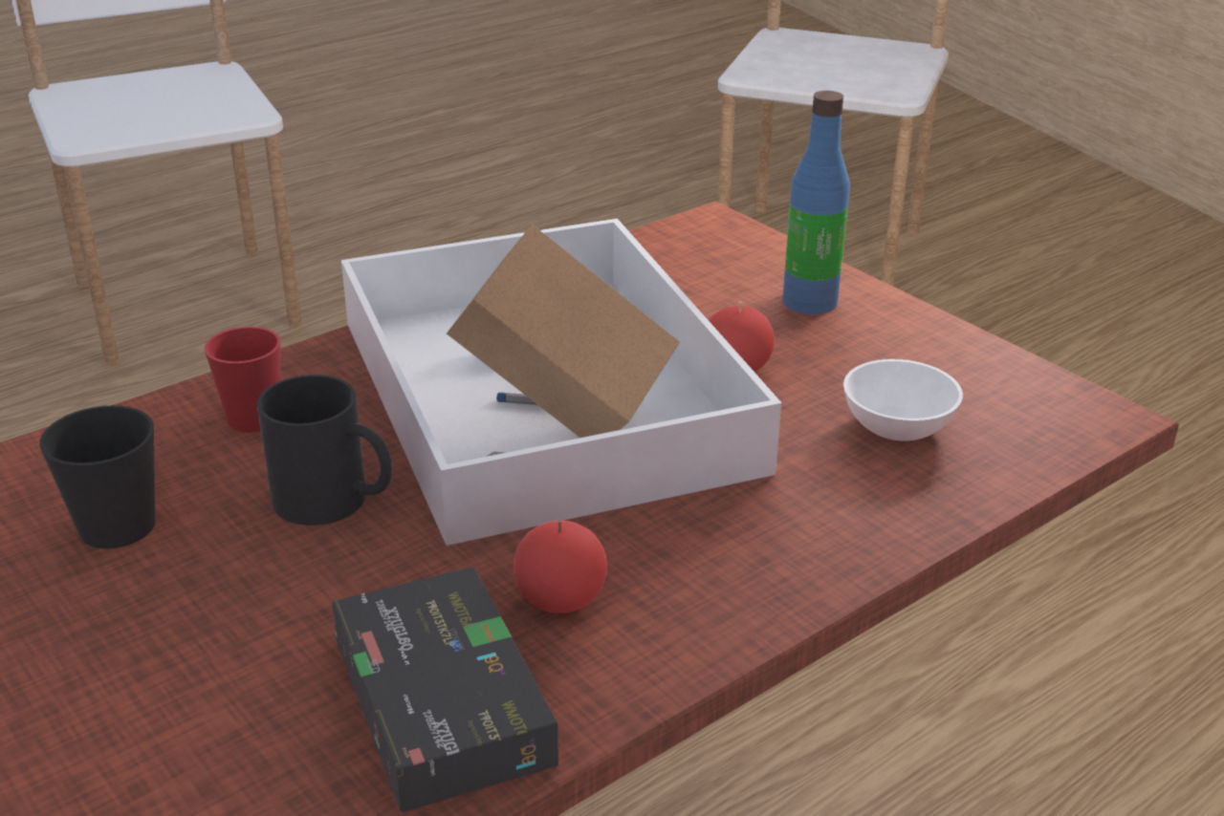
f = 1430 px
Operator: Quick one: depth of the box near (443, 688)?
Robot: 974mm
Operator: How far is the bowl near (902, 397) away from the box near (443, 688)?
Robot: 583mm
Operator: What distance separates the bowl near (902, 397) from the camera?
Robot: 1356mm
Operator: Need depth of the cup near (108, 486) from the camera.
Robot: 1128mm
